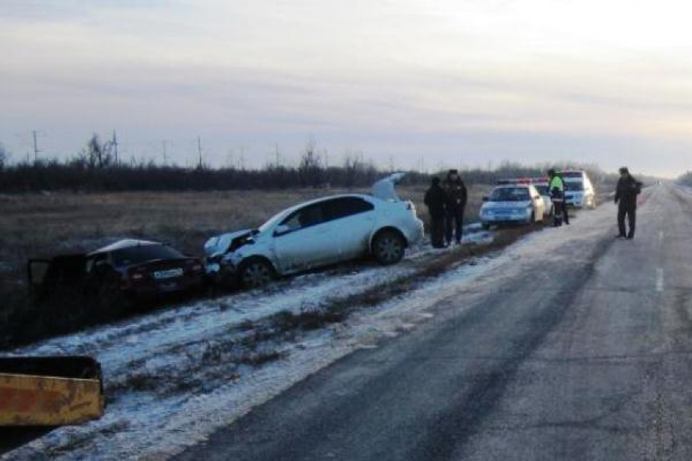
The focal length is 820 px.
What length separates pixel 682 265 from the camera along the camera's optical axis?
15.7 m

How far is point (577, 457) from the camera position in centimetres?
521

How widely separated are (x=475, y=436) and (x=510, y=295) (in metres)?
6.87

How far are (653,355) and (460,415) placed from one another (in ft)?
9.16

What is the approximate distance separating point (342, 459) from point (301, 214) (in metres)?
11.9

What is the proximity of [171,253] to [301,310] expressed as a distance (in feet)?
14.1

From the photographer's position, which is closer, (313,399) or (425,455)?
(425,455)

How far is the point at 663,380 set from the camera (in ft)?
23.3

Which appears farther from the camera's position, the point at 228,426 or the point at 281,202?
the point at 281,202

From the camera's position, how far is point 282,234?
16594mm

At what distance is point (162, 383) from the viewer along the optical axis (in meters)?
7.76

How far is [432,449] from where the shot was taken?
18.0 feet

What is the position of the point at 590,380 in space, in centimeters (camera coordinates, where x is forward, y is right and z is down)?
(717, 213, 131)

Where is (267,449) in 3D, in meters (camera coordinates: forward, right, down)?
(5.61, -0.54, 1.50)

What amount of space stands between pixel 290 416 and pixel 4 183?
226 feet

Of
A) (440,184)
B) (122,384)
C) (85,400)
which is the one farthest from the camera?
(440,184)

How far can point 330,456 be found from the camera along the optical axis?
17.8ft

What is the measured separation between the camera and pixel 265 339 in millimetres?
9695

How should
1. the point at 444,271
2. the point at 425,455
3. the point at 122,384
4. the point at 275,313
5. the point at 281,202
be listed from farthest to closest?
1. the point at 281,202
2. the point at 444,271
3. the point at 275,313
4. the point at 122,384
5. the point at 425,455

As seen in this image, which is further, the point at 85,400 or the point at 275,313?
the point at 275,313

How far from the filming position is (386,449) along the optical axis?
18.1 ft

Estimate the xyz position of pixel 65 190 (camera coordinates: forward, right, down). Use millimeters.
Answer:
(71438, -24368, -3466)

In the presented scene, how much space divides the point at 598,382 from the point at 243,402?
3.05 meters
